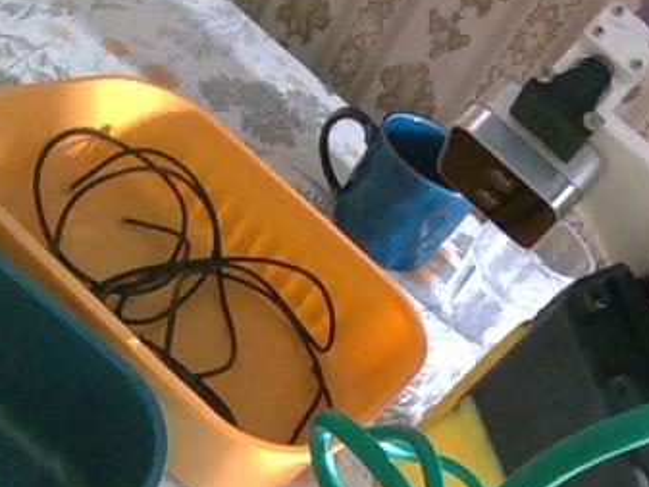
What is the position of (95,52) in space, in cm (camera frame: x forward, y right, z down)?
(58.5, -16.4, -13.7)

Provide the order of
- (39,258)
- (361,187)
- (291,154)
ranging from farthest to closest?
(291,154) > (361,187) > (39,258)

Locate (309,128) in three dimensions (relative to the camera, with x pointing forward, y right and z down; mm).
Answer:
(655, -11, -97)

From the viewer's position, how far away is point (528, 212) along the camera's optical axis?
22.0cm

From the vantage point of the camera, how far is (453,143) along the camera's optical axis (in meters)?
0.23

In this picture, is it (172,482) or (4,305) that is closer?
(4,305)

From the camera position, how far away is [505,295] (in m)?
0.52

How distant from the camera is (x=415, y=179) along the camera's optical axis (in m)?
0.50

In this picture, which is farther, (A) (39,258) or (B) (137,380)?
(A) (39,258)

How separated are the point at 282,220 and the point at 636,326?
0.962 ft

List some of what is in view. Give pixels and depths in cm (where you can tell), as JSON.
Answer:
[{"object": "black cable", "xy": [183, 283]}, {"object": "orange bin", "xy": [0, 139], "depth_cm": 41.1}]

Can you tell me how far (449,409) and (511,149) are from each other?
0.247 feet

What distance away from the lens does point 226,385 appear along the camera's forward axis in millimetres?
402

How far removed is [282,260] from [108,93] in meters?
0.14

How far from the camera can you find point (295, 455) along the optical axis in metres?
0.31

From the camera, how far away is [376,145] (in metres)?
0.52

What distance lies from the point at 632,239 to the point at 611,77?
0.148 feet

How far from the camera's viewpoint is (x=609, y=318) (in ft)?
0.61
